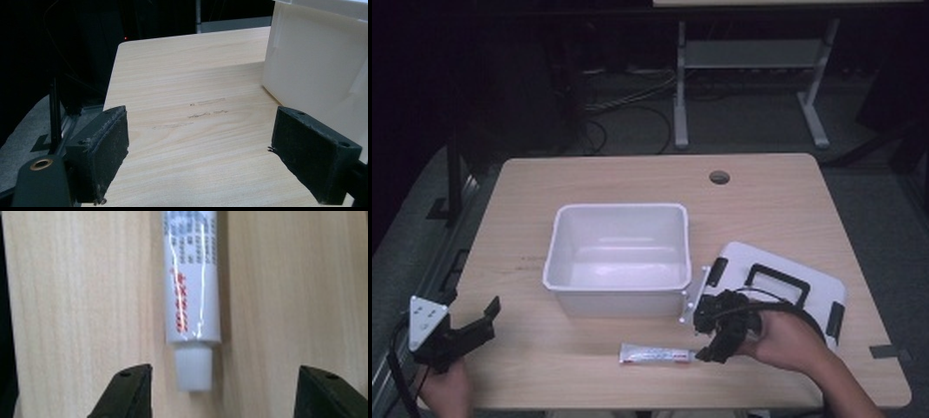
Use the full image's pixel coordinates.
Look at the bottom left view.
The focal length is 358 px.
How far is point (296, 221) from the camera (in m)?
0.149
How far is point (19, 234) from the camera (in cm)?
15.5
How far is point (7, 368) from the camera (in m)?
0.228
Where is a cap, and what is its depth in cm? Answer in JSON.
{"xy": [194, 369], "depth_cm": 13.4}
